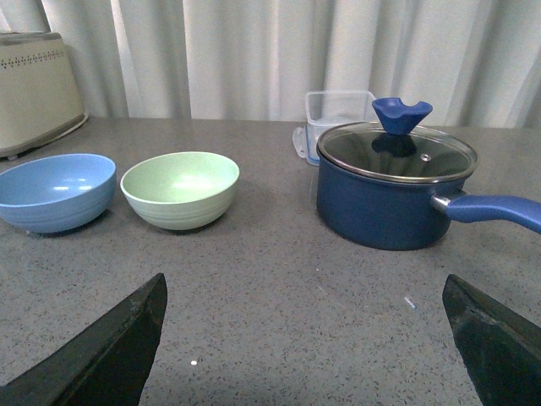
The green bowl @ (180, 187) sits 449 mm from the camera.
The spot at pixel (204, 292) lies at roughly 307 mm from the camera.
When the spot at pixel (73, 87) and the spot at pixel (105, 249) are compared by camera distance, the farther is the spot at pixel (73, 87).
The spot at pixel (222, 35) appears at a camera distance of 691 mm.
